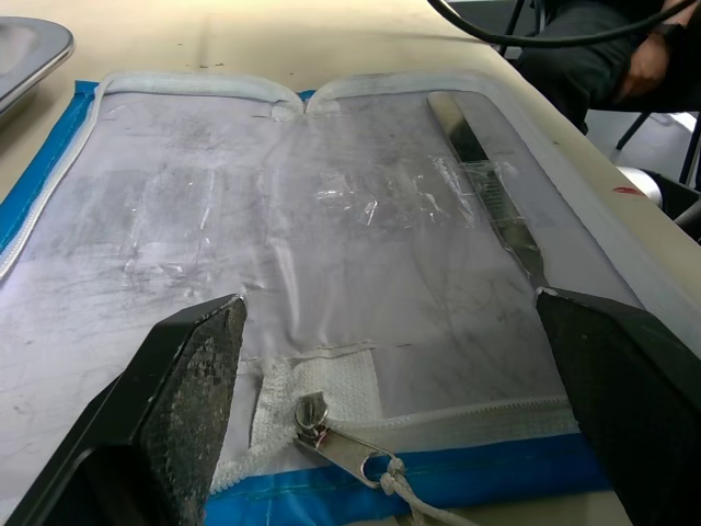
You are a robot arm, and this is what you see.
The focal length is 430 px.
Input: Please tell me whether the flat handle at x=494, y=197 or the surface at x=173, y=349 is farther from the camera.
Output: The flat handle at x=494, y=197 is farther.
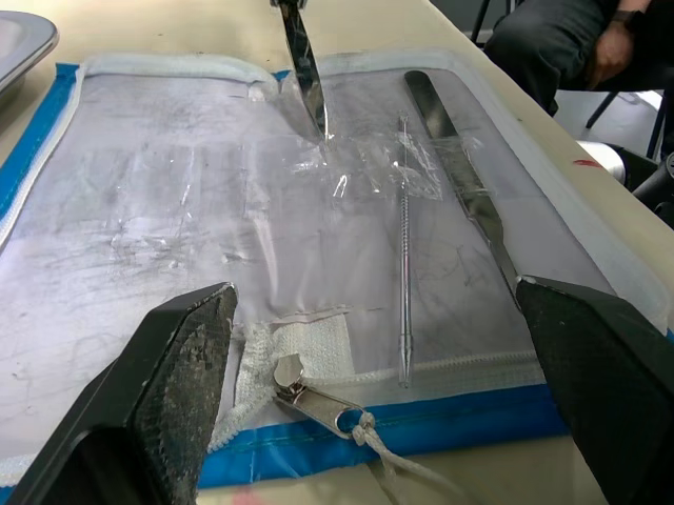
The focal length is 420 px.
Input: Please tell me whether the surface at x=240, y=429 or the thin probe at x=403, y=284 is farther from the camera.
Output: The thin probe at x=403, y=284 is farther.
